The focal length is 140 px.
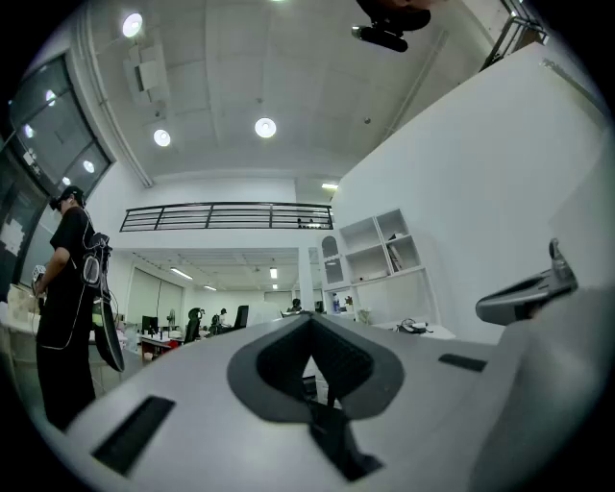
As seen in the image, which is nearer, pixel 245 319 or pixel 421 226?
pixel 245 319

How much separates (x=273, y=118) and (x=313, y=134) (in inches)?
51.31

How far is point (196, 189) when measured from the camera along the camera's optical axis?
3.376 metres

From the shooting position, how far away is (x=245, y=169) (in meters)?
3.754

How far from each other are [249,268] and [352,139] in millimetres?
5379

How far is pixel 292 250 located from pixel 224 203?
7.048ft

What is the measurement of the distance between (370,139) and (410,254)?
4737mm

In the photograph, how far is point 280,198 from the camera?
12.597 feet

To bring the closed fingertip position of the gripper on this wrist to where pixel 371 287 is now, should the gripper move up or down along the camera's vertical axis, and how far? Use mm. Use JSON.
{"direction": "down", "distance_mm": 602}

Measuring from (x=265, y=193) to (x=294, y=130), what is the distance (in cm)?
217.8

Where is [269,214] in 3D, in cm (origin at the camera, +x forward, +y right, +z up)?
(343.2, -98.3, 77.2)

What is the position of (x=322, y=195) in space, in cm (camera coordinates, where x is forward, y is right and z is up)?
(525.2, 47.5, 190.5)

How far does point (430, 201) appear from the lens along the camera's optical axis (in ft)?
3.792

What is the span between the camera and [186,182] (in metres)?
3.420

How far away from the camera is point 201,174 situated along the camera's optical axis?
350.2 cm

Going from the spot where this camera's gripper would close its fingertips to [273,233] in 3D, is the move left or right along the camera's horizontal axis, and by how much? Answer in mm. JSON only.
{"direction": "left", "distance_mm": 786}

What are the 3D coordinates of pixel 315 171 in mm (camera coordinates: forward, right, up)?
(4253, 186, 2352)

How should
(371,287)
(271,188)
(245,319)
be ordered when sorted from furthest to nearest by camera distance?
1. (271,188)
2. (371,287)
3. (245,319)

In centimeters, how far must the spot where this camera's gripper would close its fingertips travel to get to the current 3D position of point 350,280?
133.3

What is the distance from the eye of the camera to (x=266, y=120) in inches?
108.42

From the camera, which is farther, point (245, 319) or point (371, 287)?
point (371, 287)

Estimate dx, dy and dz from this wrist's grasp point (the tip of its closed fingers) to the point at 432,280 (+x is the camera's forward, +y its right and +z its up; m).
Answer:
(1.015, 1.171, -0.272)

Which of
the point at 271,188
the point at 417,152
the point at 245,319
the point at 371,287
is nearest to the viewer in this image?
the point at 245,319

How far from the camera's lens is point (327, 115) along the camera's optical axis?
131.87 inches

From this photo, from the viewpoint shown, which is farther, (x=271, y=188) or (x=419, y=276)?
(x=271, y=188)

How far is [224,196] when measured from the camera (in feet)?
11.423

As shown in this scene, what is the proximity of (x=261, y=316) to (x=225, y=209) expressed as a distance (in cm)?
331.0
